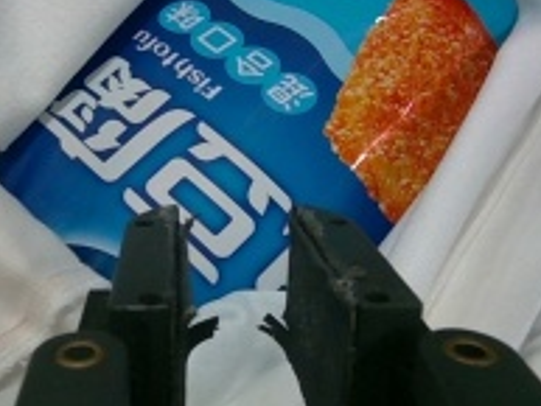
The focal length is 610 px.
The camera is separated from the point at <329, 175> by 7.3 in.
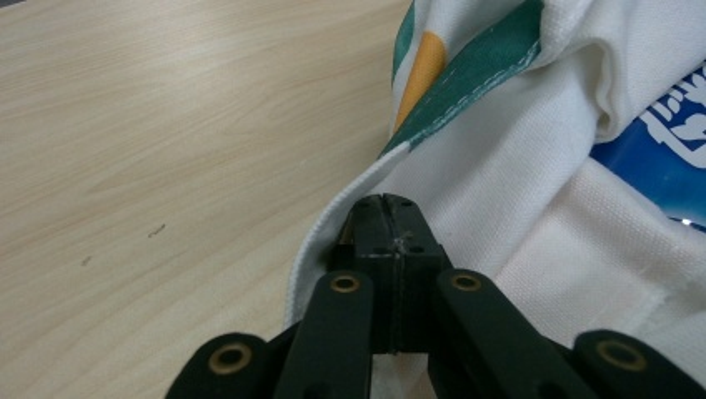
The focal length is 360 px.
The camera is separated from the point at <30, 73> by 8.7 in.
